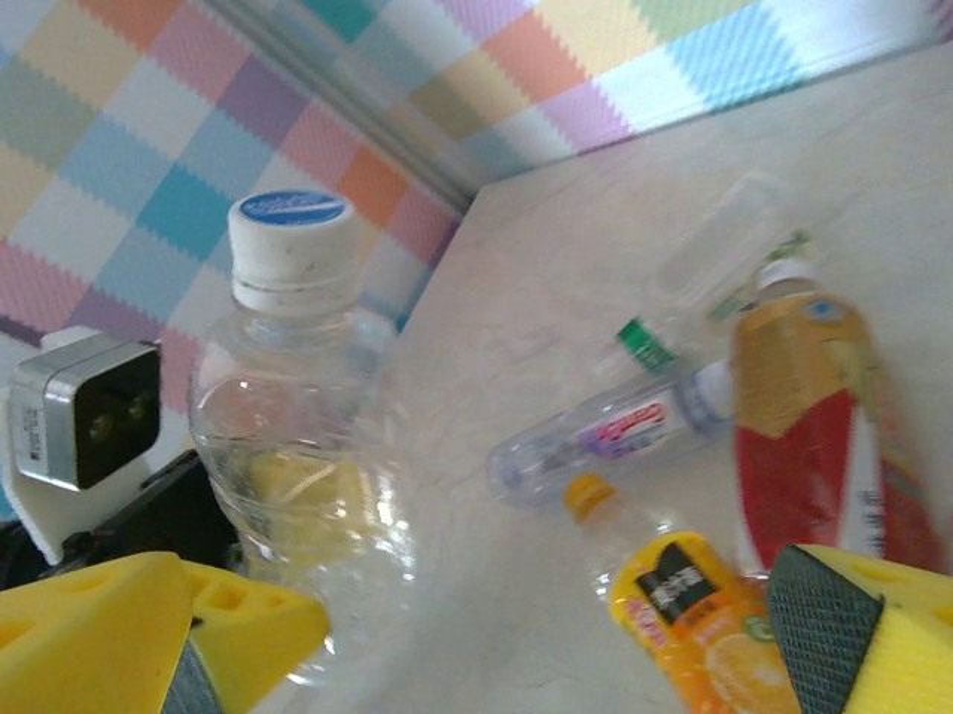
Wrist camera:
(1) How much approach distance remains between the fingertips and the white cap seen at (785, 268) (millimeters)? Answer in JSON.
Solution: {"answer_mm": 248}
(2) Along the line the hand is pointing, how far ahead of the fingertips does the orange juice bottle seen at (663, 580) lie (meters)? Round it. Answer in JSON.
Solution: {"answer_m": 0.13}
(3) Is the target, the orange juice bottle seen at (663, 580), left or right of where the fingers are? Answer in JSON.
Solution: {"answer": "right"}
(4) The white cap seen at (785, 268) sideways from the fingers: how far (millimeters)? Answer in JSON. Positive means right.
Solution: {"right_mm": 174}
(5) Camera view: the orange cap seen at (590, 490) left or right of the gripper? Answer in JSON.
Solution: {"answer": "right"}
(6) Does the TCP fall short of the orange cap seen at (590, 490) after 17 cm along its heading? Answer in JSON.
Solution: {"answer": true}
